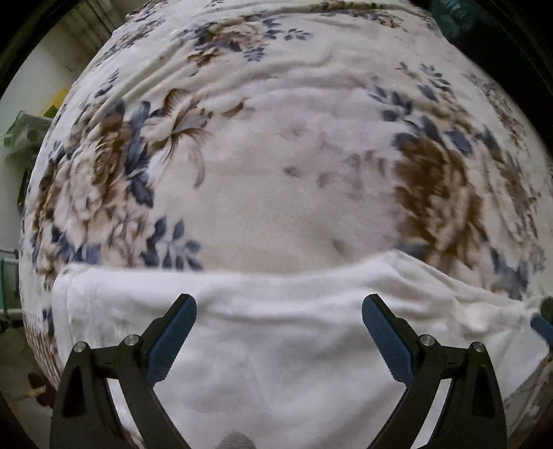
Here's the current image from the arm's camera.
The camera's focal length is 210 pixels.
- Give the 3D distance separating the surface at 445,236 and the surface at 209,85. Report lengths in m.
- 0.381 m.
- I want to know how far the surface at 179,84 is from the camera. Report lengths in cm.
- 24.3 cm.
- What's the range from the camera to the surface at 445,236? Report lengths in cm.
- 20.8 cm.
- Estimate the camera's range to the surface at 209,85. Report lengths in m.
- 0.242 m.
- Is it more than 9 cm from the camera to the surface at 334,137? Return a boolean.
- True
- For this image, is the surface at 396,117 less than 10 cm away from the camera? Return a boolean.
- False
